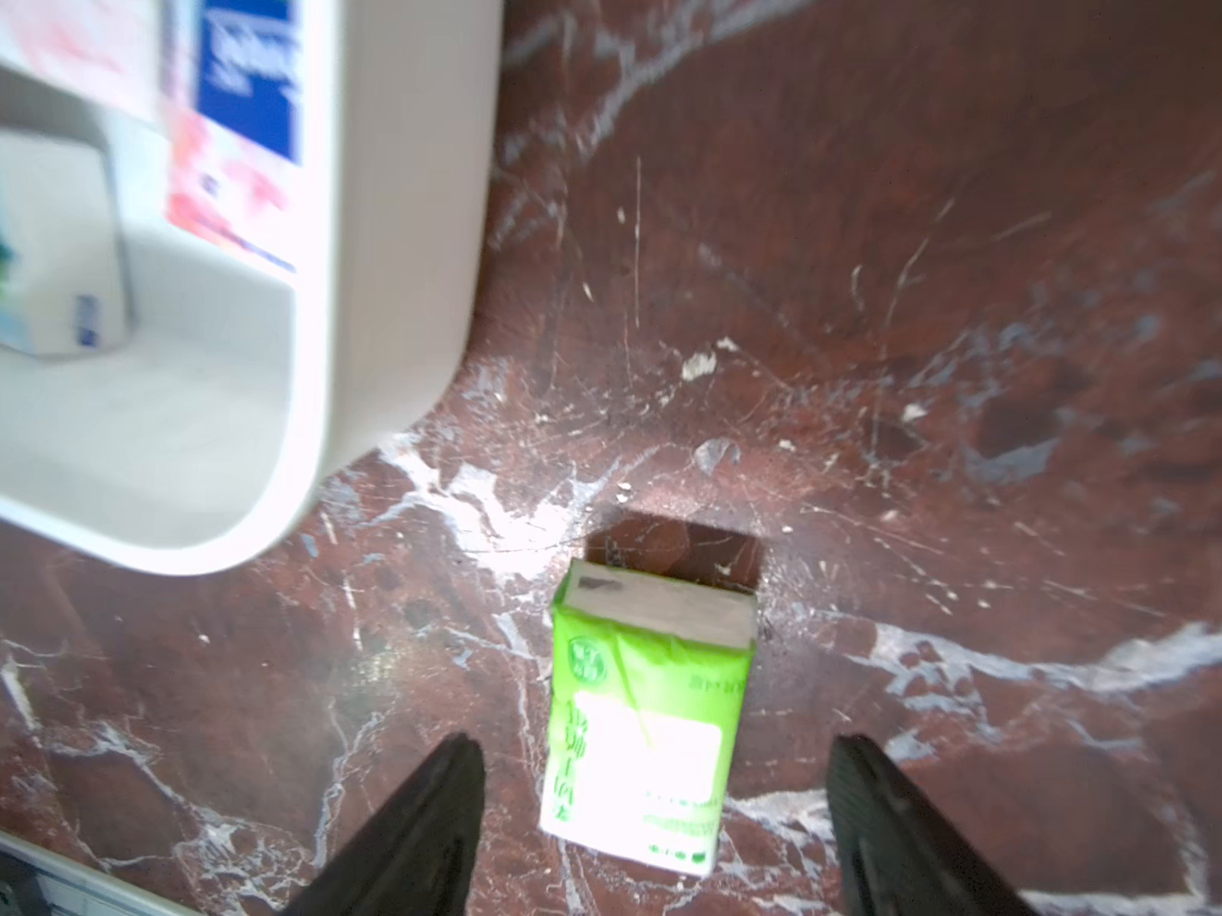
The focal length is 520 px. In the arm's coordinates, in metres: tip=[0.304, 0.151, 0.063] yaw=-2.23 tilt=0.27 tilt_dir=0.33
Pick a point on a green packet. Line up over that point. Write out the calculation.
Green packet: pixel (653, 639)
Going straight down, the gripper lands at: (687, 640)
Offset right in the image ~ -0.009 m
Offset up in the image ~ 0.000 m
Image right, in the arm's axes = (cos(yaw), sin(yaw)) = (cos(-2.23), sin(-2.23)) = (-0.612, -0.790)
Image up, in the arm's axes = (-sin(yaw), cos(yaw)) = (0.790, -0.612)
Move = offset right * image right + offset up * image up = -0.009 * (-0.612, -0.790) + 0.000 * (0.790, -0.612) = (0.006, 0.007) m
Goal = tip + move = (0.304, 0.151) + (0.006, 0.007) = (0.310, 0.158) m
Length of the move = sqrt(0.006**2 + 0.007**2) = 0.009 m
Lined up already (within 0.02 m)? 0.009 < 0.02, so yes
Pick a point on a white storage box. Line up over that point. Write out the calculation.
White storage box: pixel (158, 451)
Going straight down, the gripper lands at: (687, 640)
Offset right in the image ~ -0.125 m
Offset up in the image ~ 0.039 m
Image right, in the arm's axes = (cos(yaw), sin(yaw)) = (cos(-2.23), sin(-2.23)) = (-0.612, -0.790)
Image up, in the arm's axes = (-sin(yaw), cos(yaw)) = (0.790, -0.612)
Move = offset right * image right + offset up * image up = -0.125 * (-0.612, -0.790) + 0.039 * (0.790, -0.612) = (0.107, 0.075) m
Goal = tip + move = (0.304, 0.151) + (0.107, 0.075) = (0.411, 0.226) m
Length of the move = sqrt(0.107**2 + 0.075**2) = 0.131 m
Lined up already (within 0.02 m)? 0.131 >= 0.02, so no
